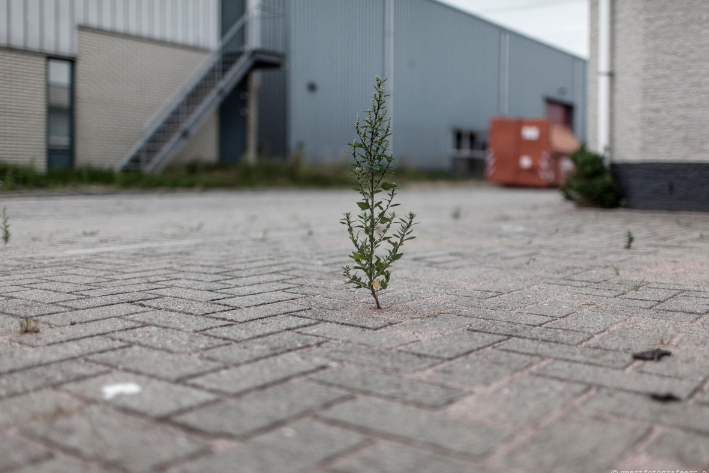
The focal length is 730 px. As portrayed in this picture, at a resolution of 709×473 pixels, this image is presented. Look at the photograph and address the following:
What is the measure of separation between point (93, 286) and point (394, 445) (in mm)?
2507

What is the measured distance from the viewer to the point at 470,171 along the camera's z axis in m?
28.0

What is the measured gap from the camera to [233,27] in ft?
60.0

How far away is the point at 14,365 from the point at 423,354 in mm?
1309

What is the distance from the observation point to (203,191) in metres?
14.7

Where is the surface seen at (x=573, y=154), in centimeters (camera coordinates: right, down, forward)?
(305, -114, 1017)

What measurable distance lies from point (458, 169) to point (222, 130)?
1096 centimetres

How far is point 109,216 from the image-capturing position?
8.79 m

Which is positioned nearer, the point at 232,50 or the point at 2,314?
the point at 2,314

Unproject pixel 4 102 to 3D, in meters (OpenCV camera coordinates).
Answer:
(-6.97, -2.66, 14.47)

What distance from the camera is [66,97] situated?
15643 millimetres

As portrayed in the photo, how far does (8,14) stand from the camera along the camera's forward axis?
14.1 metres

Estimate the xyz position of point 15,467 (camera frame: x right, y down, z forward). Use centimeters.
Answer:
(-74, 50, 158)

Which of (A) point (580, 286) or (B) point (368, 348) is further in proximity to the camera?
(A) point (580, 286)

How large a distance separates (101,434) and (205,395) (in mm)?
333

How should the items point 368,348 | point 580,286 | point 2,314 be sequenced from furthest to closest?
point 580,286, point 2,314, point 368,348

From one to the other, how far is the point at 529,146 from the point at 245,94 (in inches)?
324

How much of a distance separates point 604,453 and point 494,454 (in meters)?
0.25

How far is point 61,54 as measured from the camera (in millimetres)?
15285

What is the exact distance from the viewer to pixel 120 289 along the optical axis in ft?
12.0

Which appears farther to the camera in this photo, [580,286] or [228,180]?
[228,180]

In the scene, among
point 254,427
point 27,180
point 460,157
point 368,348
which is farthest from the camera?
point 460,157

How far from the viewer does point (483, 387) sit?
2.11 metres
